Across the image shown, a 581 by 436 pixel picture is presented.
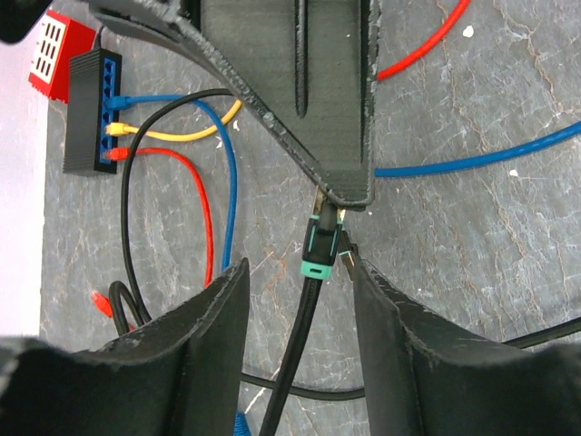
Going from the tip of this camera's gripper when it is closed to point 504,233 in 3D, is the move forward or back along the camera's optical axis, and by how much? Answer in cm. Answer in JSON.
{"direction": "forward", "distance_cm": 8.6}

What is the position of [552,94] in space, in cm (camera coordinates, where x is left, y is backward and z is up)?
(-15.4, -22.4, 7.3)

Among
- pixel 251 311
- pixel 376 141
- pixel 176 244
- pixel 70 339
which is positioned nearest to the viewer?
pixel 376 141

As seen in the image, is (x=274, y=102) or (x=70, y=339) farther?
(x=70, y=339)

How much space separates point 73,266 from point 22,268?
0.099m

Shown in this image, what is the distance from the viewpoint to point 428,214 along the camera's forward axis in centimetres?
26.2

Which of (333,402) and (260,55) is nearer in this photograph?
(260,55)

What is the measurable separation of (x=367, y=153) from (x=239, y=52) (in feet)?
0.173

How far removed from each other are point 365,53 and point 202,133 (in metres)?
0.275

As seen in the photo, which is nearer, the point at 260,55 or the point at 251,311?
the point at 260,55

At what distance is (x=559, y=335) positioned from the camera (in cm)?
20.0

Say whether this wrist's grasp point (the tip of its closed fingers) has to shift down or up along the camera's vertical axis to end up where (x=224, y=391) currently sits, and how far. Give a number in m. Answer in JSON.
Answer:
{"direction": "down", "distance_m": 0.023}

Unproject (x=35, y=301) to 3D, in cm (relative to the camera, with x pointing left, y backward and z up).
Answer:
(35.0, -55.2, -11.4)

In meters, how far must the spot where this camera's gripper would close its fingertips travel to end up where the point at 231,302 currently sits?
0.048

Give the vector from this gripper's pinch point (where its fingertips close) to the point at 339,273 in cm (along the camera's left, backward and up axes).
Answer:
(-3.2, -14.8, -2.3)

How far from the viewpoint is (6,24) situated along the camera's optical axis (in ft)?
0.524

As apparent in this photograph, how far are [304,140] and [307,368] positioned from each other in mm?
231

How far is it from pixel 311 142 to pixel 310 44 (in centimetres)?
3.1

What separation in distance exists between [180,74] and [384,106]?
0.757ft

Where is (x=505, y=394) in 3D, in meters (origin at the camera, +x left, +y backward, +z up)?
(-0.023, -0.041, -0.019)

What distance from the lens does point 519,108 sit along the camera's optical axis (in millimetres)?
233

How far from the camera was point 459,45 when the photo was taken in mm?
255

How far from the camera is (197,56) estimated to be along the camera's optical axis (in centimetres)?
13.8

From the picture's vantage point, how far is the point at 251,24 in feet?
0.415

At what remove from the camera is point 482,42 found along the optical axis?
0.247 meters

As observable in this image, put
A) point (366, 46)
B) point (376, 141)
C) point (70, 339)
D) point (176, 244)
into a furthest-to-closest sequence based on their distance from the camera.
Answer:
point (70, 339)
point (176, 244)
point (376, 141)
point (366, 46)

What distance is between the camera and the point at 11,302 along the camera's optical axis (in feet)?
1.757
